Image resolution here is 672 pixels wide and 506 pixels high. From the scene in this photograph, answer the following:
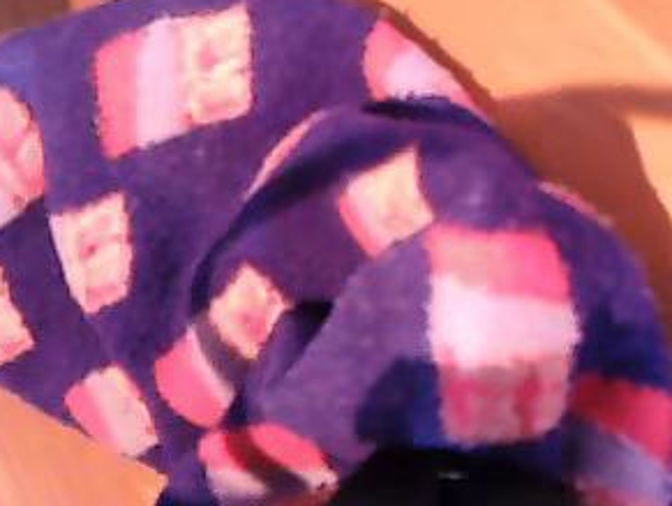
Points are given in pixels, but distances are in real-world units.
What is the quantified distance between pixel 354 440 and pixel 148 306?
1.98 inches

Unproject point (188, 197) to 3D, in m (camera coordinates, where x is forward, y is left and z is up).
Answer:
(0.142, 0.020, 0.007)

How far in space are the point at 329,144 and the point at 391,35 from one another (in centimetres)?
1.9

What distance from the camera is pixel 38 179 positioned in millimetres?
155

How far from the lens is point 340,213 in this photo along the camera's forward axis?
0.391 ft

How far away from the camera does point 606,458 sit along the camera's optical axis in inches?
4.13

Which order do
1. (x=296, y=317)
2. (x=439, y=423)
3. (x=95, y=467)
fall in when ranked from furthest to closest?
(x=95, y=467), (x=296, y=317), (x=439, y=423)

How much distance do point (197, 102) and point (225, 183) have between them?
0.01 m

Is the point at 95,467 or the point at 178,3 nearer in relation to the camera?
the point at 178,3

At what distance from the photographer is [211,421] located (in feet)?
0.45

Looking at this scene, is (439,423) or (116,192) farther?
(116,192)

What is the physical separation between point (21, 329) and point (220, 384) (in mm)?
41

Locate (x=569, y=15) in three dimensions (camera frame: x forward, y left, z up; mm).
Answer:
(119, -27, 28)

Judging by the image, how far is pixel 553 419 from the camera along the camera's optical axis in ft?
0.33

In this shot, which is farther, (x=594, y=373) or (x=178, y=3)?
(x=178, y=3)

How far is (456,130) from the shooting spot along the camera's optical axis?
0.12 meters

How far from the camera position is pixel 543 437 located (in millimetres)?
101

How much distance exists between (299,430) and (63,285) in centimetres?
6.1

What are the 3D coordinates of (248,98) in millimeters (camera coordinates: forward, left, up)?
(137, 11, 20)

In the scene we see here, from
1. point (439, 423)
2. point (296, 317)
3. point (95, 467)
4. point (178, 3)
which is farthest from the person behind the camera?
point (95, 467)

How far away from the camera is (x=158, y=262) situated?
144 mm

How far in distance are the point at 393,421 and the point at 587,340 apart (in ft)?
0.07

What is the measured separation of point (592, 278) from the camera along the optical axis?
10.3 cm
